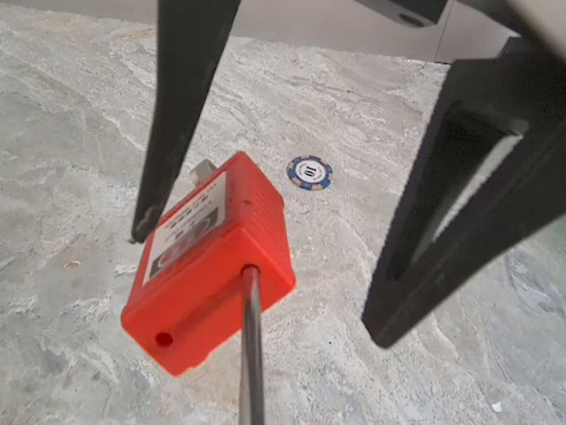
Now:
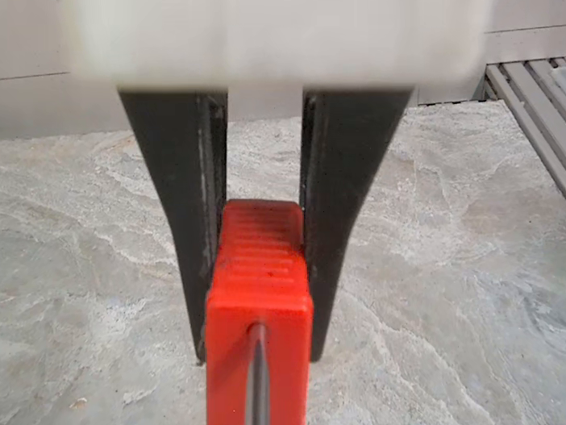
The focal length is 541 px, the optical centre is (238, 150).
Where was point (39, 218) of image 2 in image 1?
[48, 87]
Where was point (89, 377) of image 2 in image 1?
[85, 243]
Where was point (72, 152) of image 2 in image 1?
[88, 32]
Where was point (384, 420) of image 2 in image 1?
[358, 334]
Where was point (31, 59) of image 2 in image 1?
out of view
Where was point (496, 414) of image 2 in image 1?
[461, 348]
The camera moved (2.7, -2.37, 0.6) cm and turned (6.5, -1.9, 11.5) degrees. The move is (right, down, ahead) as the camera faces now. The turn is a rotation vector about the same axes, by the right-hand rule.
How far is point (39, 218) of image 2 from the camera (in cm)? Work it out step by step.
In image 1: (48, 87)
Lens distortion: small, but non-square pixels can throw off triangulation
Depth ≈ 56.2 cm
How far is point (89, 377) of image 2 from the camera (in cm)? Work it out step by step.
In image 1: (85, 243)
Lens distortion: small, but non-square pixels can throw off triangulation
Depth ≈ 40.9 cm
